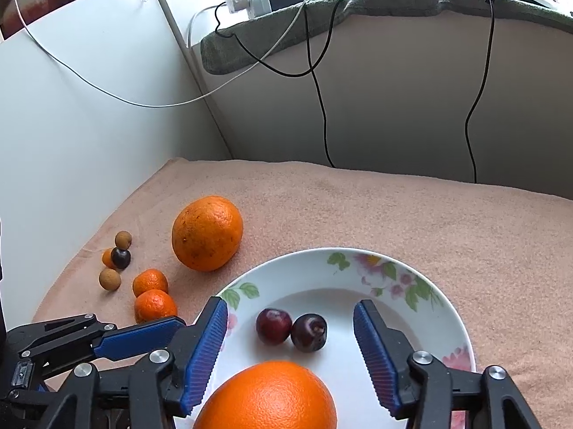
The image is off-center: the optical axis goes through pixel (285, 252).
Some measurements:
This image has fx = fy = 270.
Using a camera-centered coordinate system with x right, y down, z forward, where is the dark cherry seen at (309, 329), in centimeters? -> (1.3, 5.6, 15.4)
